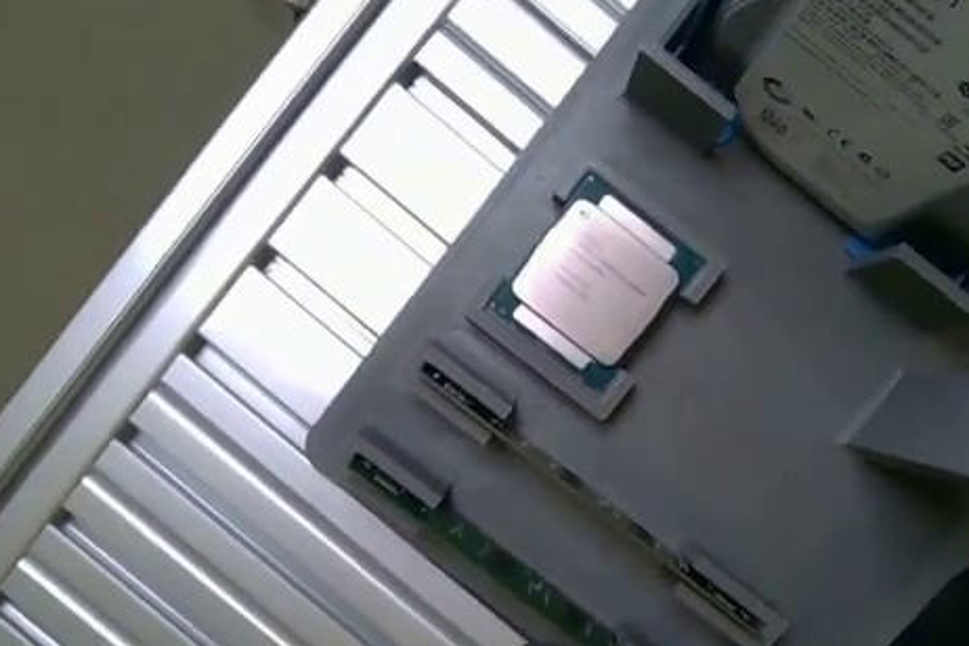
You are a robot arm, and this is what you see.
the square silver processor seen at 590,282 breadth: 1.7 inches
